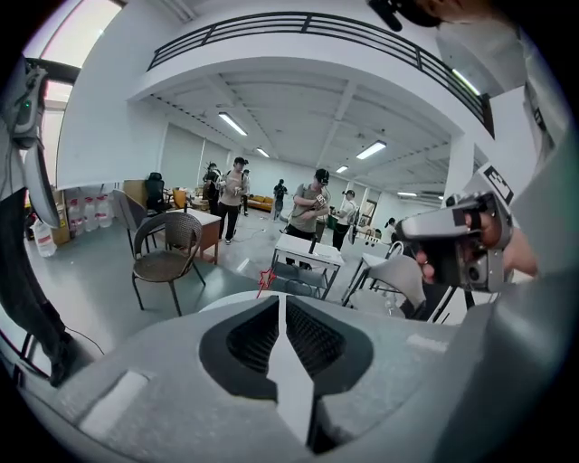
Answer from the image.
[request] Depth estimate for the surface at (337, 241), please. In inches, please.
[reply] 134.0 in or so.
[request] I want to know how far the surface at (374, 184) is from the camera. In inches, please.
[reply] Close to 182.8 in.
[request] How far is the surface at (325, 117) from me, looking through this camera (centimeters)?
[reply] About 209.7 cm.
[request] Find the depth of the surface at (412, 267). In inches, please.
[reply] I'd say 33.8 in.
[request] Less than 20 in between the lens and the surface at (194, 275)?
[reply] No.
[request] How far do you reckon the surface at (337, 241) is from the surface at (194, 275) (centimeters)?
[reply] That's roughly 314.7 cm.
